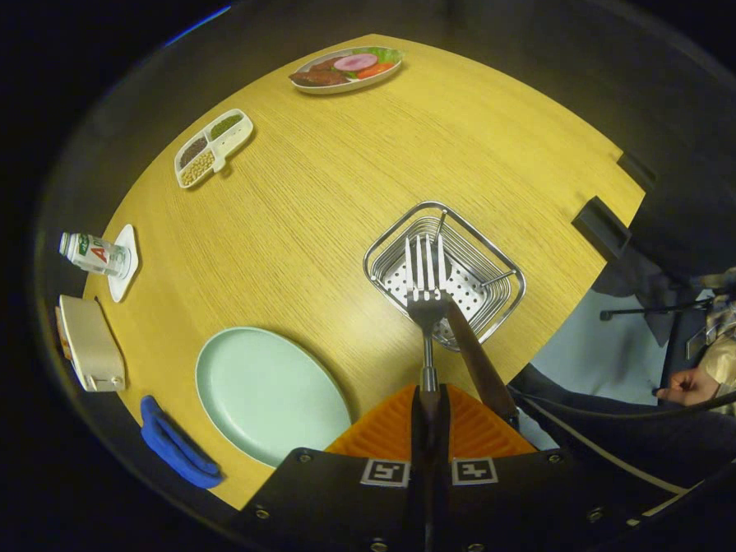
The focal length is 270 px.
Question: What's the depth to the pale green plate at (264, 393)? I need it in centimetres. A rough figure will do.
Answer: The camera is 25 cm from the pale green plate at (264, 393).

Question: Is pixel (250, 313) at a shallower depth than the fork at (426, 294)? True or false?
Answer: False.

Question: i need the depth for pixel (312, 447)
I need it in centimetres. A rough figure will do.
Answer: Close to 23 cm.

Question: Checking: how far is pixel (463, 404) from my camera right now? I need it in centimetres. A rough figure will do.
Answer: Its depth is about 11 cm.

Question: Depth ordering question: pixel (607, 297) in front of pixel (400, 377) relative to the camera? True or false?
Answer: False.

